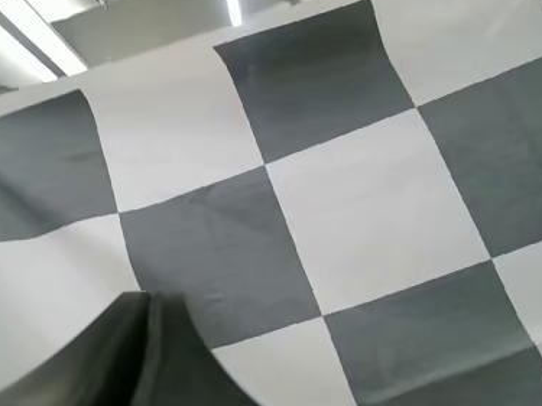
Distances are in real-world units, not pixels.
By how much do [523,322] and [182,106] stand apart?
0.383 m

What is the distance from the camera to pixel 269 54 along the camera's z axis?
58.5 centimetres

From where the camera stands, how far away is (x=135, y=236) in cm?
57.6

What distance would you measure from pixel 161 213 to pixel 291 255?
0.459 ft

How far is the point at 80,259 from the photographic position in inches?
22.69

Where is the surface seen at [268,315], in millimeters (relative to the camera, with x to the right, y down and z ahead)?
(-4, 106, 546)

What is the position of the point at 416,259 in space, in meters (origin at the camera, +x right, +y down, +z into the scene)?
(0.132, 0.051, 0.539)

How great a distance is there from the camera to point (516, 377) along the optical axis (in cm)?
50.9

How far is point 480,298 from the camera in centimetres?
52.5

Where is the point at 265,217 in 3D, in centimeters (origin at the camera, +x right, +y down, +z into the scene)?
(-0.7, 1.4, 56.6)

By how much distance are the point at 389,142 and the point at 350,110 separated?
0.050 metres

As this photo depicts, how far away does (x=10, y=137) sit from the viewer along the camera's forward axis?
2.042ft

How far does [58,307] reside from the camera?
1.858ft

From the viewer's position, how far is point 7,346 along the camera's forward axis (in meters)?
0.563

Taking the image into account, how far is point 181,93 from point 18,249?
0.800ft

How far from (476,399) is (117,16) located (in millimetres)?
3751

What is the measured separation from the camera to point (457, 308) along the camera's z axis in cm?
52.7

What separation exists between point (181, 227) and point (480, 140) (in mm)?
299
